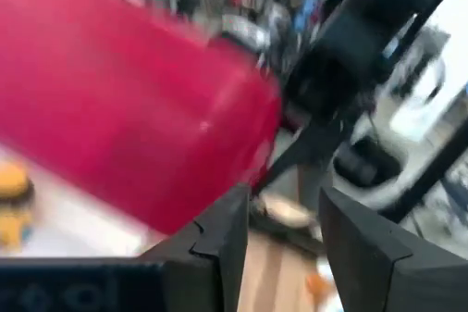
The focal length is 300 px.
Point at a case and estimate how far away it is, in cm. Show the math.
Location: (111, 117)
Edges: (56, 174), (148, 7)
Apparent size = sqrt((148 - 56)^2 + (174 - 7)^2) = 191 px
True size: about 7.9 cm
Depth = focal length * true size / apparent size = 300 * 7.9 / 191 = 12.4 cm
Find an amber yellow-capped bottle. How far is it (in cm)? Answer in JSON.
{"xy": [5, 203], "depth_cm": 43.2}
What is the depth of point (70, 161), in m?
0.115
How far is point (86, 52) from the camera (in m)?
0.119
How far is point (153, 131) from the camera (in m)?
0.119
